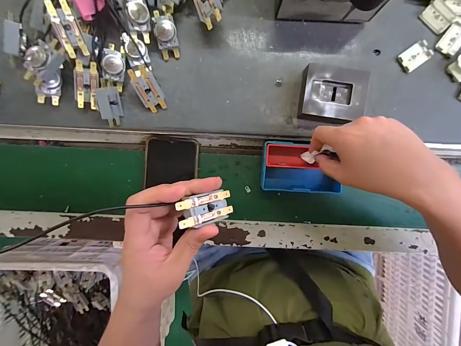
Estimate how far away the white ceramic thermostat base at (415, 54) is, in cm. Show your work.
Endpoints: (403, 69), (432, 49)
Physical size ~ 4.8 cm
Apparent size = sqrt((432 - 403)**2 + (69 - 49)**2) = 35 px
Focal length ~ 250 px
Depth = focal length * physical size / apparent size = 250 * 4.8 / 35 = 34.3 cm
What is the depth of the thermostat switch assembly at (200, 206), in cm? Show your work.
Endpoints: (174, 207), (230, 195)
Physical size ~ 5.1 cm
Apparent size = sqrt((230 - 174)**2 + (207 - 195)**2) = 57 px
Depth = focal length * physical size / apparent size = 250 * 5.1 / 57 = 22.4 cm
